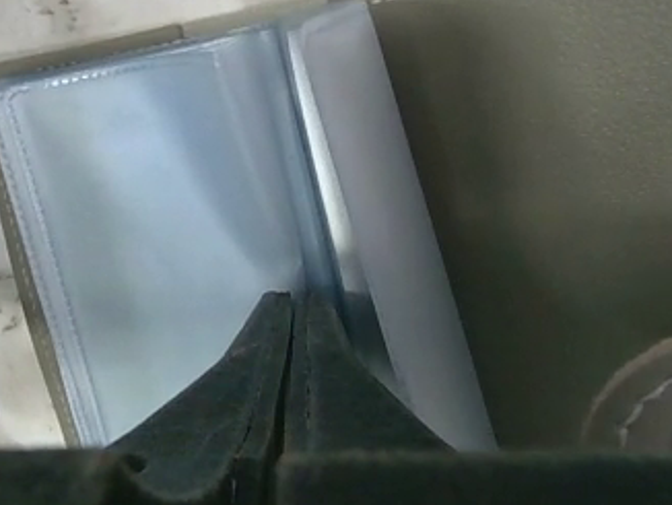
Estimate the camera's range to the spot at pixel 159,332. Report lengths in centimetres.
It's 17.4 cm away.
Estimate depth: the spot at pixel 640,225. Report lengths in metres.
0.114 m.
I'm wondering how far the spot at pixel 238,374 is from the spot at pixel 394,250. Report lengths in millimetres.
Looks like 41 mm.
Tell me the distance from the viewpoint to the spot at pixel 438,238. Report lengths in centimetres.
Around 13.5 cm.
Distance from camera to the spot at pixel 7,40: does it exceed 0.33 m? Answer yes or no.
No
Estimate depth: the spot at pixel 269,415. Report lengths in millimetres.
Around 91 mm.
